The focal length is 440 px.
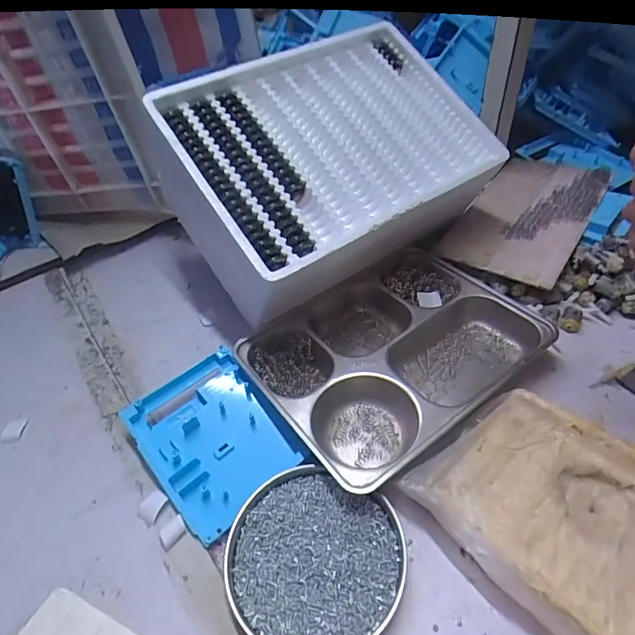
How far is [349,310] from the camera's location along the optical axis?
55.2cm

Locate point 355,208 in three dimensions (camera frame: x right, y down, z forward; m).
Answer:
(0.042, -0.119, 0.476)

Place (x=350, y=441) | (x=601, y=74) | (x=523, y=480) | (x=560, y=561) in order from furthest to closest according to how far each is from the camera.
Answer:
1. (x=601, y=74)
2. (x=350, y=441)
3. (x=523, y=480)
4. (x=560, y=561)

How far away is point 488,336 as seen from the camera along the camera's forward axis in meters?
0.502

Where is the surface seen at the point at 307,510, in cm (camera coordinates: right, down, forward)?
(-0.8, 16.3, 37.0)

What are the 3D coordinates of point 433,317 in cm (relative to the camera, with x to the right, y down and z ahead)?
(12.8, 0.0, 48.3)

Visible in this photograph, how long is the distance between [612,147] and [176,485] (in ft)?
2.754

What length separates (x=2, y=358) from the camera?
21.20 inches

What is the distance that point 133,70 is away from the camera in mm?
522

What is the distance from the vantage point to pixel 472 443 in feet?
1.260

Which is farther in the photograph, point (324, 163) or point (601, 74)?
point (601, 74)

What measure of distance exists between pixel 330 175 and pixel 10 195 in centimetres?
48.1

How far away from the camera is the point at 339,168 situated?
48.6 centimetres

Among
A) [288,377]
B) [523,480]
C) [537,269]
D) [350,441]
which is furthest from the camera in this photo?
[537,269]

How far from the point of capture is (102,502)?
39.7 centimetres

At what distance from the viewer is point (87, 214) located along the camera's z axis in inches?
27.67

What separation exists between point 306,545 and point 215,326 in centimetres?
28.6

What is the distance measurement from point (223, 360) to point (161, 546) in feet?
0.611

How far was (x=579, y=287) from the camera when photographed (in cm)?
52.3

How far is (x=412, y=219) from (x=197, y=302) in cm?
29.7

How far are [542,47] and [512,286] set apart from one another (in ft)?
1.565

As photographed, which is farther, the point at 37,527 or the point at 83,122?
the point at 83,122

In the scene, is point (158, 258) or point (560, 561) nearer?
point (560, 561)
